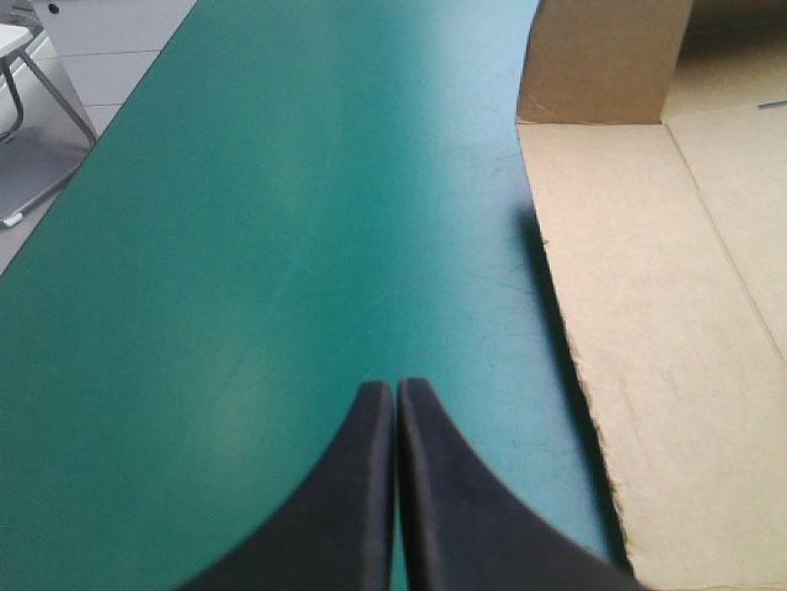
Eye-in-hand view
Is the table cover at (245, 245) inside 18 inches of the manipulator's finger tips? Write 1 for yes and 0 for no. 1
